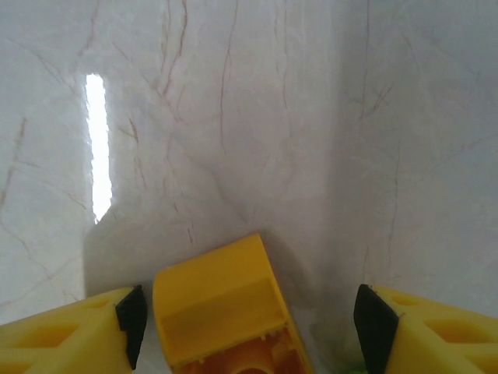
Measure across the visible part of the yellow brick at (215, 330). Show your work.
Real size ≈ 3.2 cm
Opposite edges: (163, 351), (284, 303)
Apparent size = √((284 - 163)² + (351 - 303)²) = 130 px
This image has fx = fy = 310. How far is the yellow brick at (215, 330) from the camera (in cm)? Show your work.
Distance from the camera = focal length · real size / apparent size = 310 · 3.2 / 130 = 7.6 cm
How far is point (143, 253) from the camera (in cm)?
9.0
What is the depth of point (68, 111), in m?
0.081
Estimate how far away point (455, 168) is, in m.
0.090
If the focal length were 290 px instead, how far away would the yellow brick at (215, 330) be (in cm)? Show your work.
Distance from the camera = focal length · real size / apparent size = 290 · 3.2 / 130 = 7.1 cm
